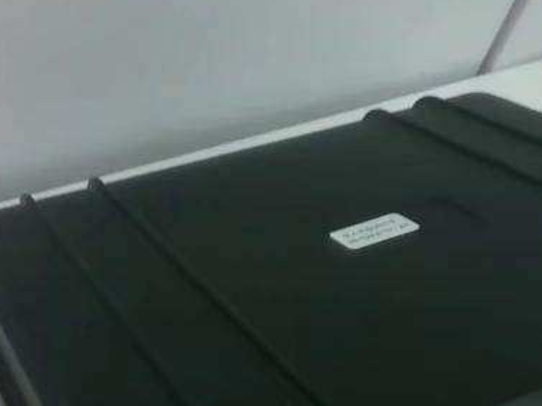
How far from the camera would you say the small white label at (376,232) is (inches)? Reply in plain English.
Measured from the camera, the small white label at (376,232) is 14.2 inches away.
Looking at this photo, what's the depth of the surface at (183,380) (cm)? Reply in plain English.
From the viewpoint of this photo, the surface at (183,380) is 27.7 centimetres away.
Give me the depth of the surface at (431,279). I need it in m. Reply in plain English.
The surface at (431,279) has a depth from the camera of 0.328 metres.
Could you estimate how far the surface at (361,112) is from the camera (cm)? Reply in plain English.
The estimated depth of the surface at (361,112) from the camera is 60.7 centimetres.
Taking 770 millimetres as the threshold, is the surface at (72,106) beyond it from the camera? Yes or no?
no
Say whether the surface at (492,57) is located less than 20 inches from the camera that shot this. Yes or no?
no
